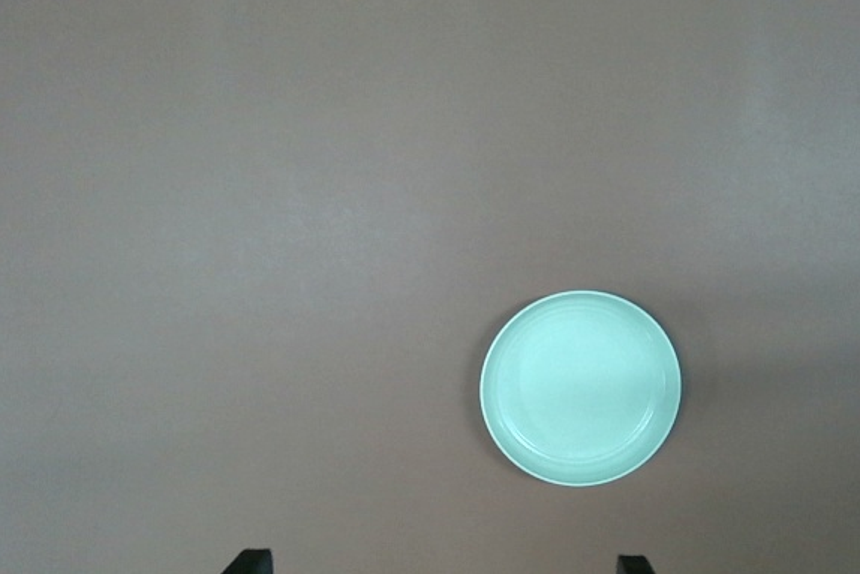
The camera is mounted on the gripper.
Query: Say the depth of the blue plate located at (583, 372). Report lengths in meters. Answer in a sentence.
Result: The depth of the blue plate located at (583, 372) is 0.594 m.
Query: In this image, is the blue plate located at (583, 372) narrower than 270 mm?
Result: Yes
